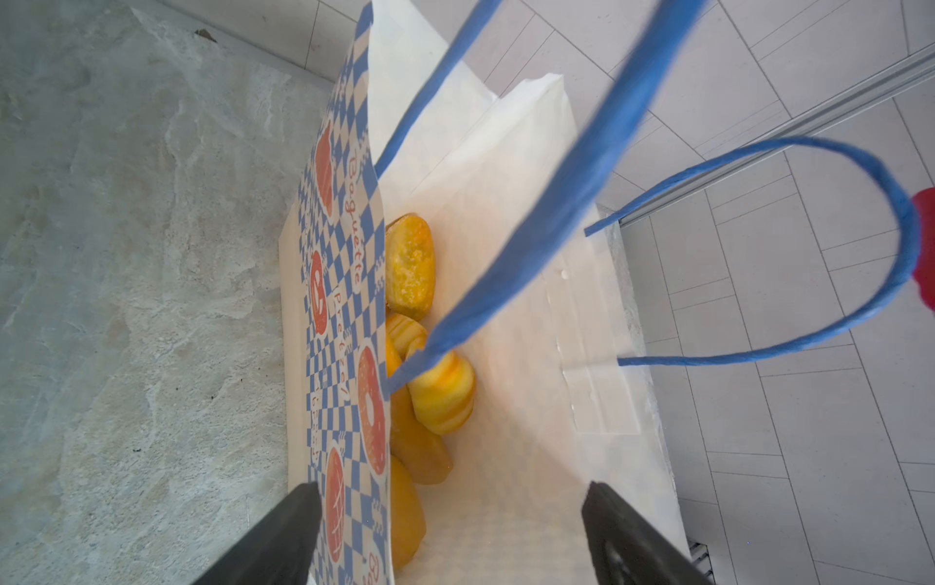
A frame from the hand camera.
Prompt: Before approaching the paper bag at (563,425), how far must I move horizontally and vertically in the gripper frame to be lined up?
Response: right by 75 mm, down by 85 mm

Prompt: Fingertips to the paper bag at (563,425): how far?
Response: 153 mm

